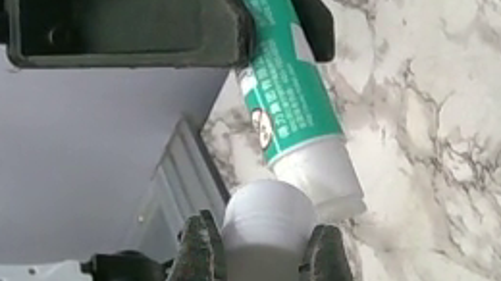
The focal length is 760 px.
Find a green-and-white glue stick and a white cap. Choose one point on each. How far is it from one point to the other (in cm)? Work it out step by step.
Green-and-white glue stick: at (295, 120), depth ≈ 17.1 cm
White cap: at (270, 216), depth ≈ 14.4 cm
Difference in the image plane ≈ 1.9 cm
Depth difference = 17.1 - 14.4 = 2.7 cm
Straight-line distance = √(difference in the image plane² + depth difference²) = √(1.9² + 2.7²) = 3.3 cm
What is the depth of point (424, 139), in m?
0.511
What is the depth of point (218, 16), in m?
0.174
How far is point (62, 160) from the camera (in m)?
0.837
